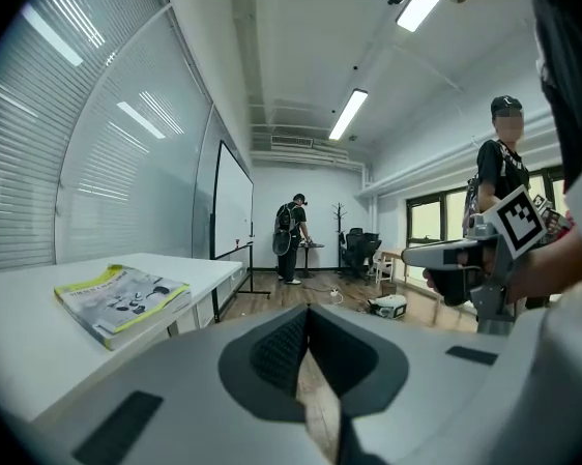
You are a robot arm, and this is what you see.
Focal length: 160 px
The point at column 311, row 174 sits 3.7 meters from the camera.
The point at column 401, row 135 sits 2.3 meters from the camera.
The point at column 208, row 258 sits 1.6 meters from the camera.
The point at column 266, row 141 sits 3.5 meters from the camera.
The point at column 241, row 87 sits 1.9 meters from the camera.
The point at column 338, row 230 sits 3.7 meters from the camera.
